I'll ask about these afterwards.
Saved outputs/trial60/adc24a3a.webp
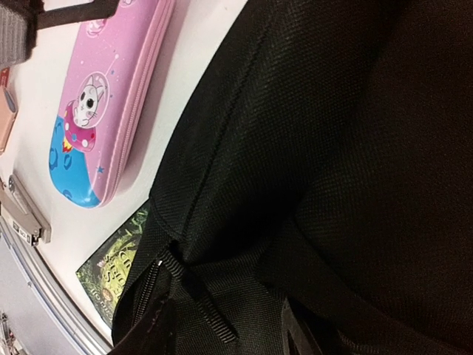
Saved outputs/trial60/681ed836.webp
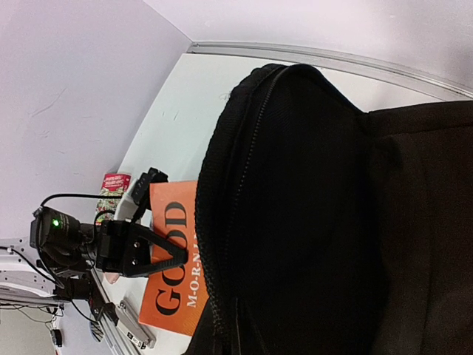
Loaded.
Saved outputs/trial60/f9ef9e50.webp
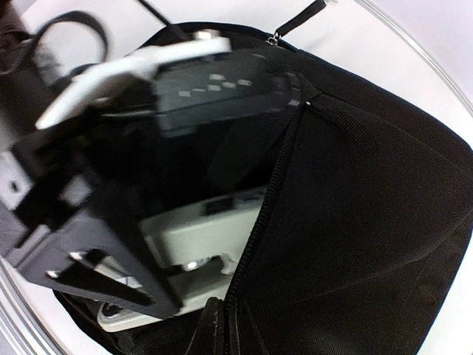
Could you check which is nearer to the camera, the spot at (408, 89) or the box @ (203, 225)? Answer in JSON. {"value": "box @ (203, 225)"}
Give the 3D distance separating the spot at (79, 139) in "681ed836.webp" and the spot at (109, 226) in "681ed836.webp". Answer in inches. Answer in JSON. {"value_in": 19.0}
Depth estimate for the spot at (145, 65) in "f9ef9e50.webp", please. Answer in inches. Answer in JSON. {"value_in": 3.1}
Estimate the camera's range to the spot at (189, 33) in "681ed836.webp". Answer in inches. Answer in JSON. {"value_in": 26.7}
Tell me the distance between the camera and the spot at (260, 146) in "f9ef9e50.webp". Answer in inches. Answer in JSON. {"value_in": 6.0}
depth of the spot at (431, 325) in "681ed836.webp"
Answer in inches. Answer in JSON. {"value_in": 6.4}
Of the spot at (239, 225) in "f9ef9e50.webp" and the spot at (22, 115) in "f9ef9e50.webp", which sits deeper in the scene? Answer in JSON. {"value": "spot at (239, 225) in \"f9ef9e50.webp\""}
